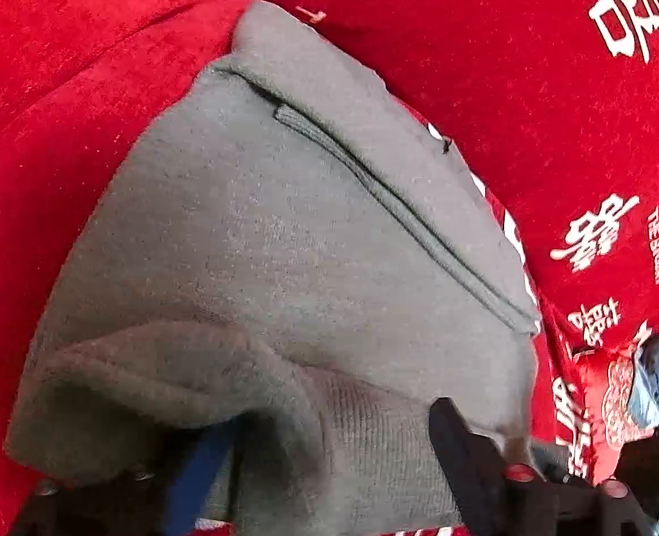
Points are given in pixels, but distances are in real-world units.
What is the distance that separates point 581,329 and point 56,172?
0.969 metres

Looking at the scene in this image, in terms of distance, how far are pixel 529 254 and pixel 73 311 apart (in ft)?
2.142

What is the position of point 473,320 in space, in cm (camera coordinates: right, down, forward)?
(11.8, 4.1, 26.6)

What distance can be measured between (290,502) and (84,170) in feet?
0.541

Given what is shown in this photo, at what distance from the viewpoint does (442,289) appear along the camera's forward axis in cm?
24.3

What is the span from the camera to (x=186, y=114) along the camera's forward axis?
5.78 inches

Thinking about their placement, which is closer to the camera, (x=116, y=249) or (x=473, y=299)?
(x=116, y=249)

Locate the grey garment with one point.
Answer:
(304,242)

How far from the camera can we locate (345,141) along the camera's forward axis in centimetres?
20.5

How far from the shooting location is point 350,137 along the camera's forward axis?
0.207 meters

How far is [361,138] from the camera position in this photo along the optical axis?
8.50 inches

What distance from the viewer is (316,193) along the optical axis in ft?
0.604

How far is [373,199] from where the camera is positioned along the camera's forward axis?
0.219 metres

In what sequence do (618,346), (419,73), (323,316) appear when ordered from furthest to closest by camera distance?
1. (618,346)
2. (419,73)
3. (323,316)

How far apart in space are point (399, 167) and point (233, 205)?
0.442ft

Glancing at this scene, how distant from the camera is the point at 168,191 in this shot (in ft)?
0.426

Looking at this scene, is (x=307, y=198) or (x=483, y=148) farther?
(x=483, y=148)

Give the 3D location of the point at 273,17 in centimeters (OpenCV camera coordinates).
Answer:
(-4.5, -21.1, 23.4)
